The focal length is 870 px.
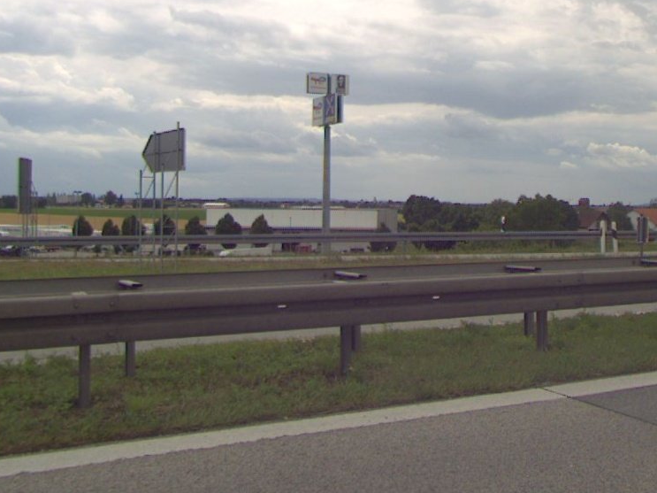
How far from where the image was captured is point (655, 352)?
7.42 meters

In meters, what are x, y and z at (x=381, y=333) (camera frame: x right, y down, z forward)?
(0.51, 0.78, 8.26)

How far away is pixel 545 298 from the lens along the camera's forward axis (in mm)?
7370

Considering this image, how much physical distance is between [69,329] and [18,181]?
2913 cm

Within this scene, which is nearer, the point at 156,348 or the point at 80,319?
the point at 80,319

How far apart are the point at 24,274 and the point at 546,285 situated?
4.28 m

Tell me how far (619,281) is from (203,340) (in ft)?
12.5

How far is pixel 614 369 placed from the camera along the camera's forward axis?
690cm

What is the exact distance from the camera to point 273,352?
755 centimetres

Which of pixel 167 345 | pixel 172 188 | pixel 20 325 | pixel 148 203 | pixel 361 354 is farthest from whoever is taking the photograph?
pixel 148 203

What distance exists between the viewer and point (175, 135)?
20561mm

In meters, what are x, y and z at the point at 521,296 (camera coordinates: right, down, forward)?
(1.62, 0.40, 7.27)

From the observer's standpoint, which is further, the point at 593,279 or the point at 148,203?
the point at 148,203

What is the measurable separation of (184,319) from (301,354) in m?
1.63

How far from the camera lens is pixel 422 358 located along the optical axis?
699 cm

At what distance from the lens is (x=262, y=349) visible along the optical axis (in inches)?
300

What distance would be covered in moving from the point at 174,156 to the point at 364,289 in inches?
590

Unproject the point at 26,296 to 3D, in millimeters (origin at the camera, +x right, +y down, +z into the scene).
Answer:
(-2174, 341, 6446)

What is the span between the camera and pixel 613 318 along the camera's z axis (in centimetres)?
928

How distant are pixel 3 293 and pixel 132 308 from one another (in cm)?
119

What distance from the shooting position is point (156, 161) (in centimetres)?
2046

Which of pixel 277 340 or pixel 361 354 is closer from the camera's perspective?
pixel 361 354

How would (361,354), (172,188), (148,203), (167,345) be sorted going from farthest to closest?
(148,203)
(172,188)
(167,345)
(361,354)
